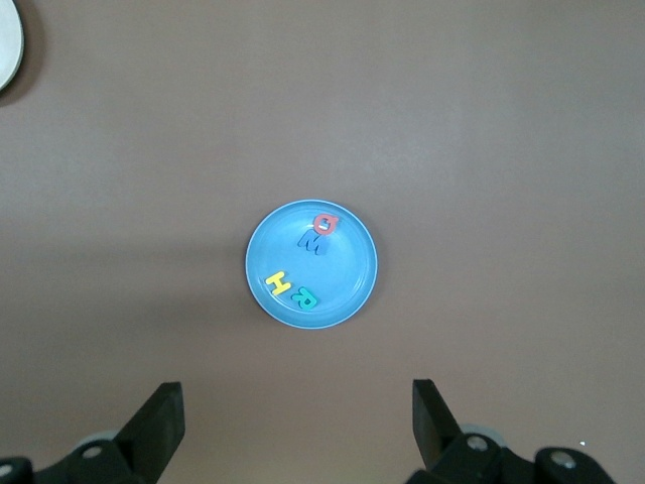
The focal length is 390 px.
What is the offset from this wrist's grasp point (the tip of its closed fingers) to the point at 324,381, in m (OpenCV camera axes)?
(0.010, 0.166, 0.472)

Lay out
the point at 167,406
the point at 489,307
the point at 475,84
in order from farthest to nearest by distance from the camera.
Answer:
the point at 489,307 → the point at 475,84 → the point at 167,406

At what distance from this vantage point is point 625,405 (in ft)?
2.123

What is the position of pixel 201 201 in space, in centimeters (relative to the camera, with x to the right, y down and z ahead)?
(-18.9, -6.5, 59.5)

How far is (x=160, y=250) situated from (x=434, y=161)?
44.3 cm

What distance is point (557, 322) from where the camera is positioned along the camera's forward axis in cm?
62.7

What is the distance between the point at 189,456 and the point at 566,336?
0.655 m

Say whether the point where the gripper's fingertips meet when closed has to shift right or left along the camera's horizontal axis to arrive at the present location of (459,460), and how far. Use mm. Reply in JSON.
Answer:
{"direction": "right", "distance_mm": 45}

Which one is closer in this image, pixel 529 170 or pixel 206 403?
pixel 529 170

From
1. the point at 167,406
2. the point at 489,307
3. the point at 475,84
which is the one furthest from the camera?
the point at 489,307

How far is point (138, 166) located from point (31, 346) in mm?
341

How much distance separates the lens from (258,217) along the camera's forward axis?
0.599 m

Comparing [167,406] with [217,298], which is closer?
[167,406]

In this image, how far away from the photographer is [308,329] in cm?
62.5

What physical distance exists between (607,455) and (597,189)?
452 mm

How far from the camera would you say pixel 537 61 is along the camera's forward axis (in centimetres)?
57.4

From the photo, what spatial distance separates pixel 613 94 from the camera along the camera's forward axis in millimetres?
581

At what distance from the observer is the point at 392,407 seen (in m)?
0.643

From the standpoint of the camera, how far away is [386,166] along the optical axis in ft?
1.946

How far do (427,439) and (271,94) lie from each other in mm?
544

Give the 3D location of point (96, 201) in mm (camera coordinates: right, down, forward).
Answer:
(-349, -65, 592)

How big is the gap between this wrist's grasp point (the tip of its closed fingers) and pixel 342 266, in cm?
44.7

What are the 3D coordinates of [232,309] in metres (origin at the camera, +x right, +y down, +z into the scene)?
(-0.146, 0.104, 0.618)

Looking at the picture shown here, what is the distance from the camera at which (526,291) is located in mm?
620

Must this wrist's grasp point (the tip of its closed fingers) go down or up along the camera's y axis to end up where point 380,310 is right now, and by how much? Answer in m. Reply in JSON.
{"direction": "down", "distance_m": 0.046}

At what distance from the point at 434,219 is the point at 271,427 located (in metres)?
0.431
